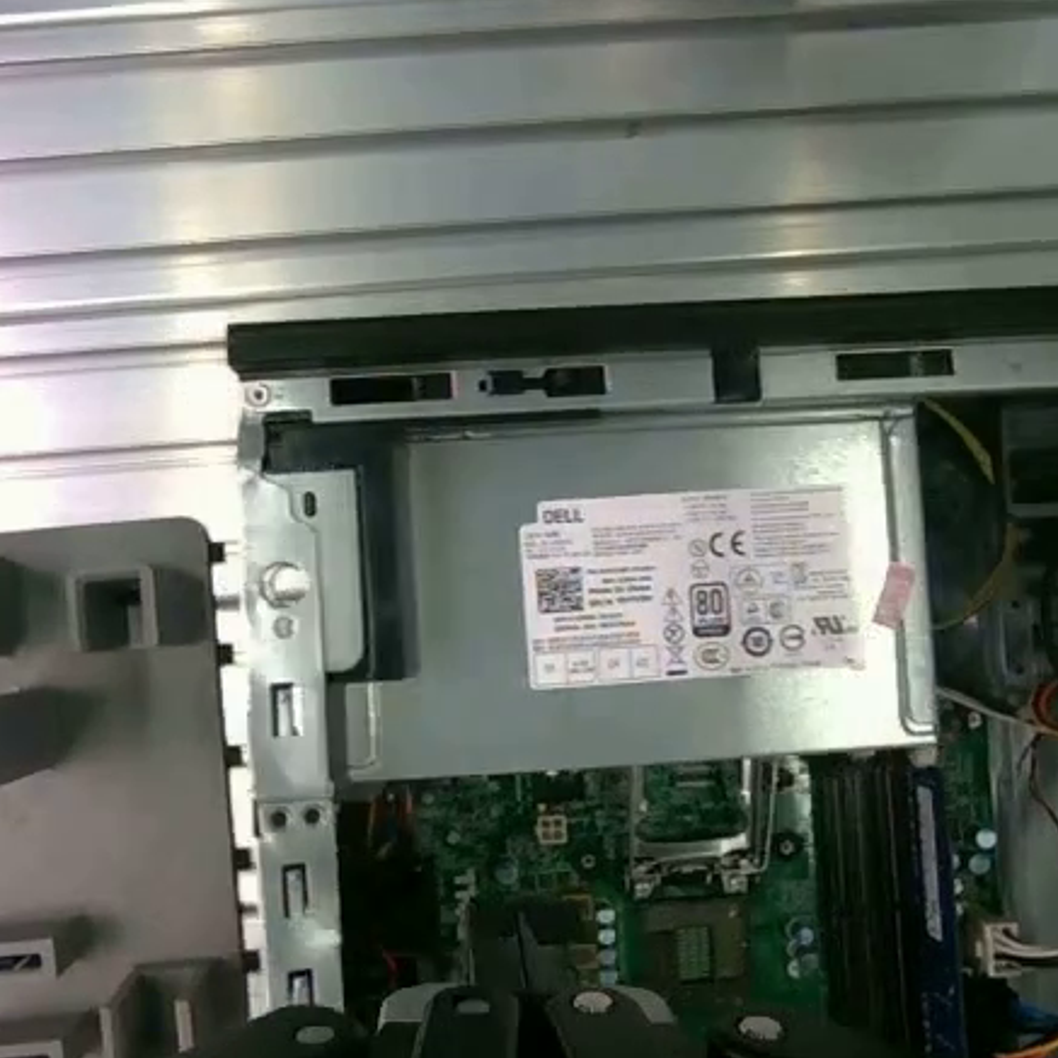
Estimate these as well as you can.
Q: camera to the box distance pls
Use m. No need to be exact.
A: 0.22 m
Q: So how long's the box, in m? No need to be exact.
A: 0.11 m
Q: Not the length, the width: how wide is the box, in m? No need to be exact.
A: 0.08 m
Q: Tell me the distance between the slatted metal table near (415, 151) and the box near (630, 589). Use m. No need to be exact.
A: 0.25 m
